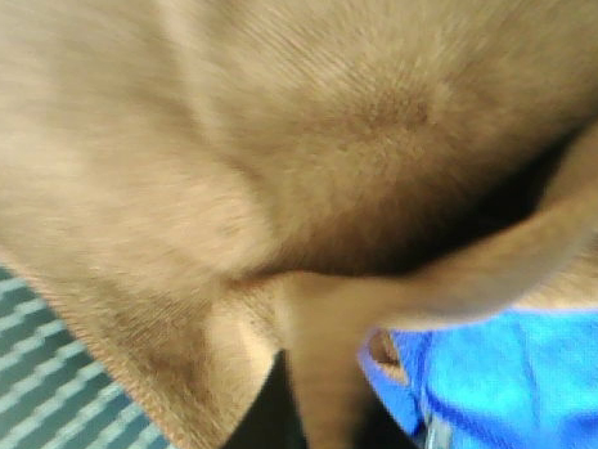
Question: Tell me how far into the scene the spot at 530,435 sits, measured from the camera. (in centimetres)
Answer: Roughly 19.6 cm

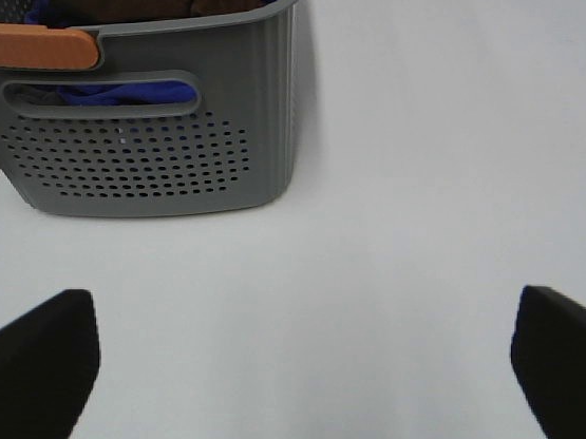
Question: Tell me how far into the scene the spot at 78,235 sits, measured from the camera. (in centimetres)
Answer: Roughly 44.6 cm

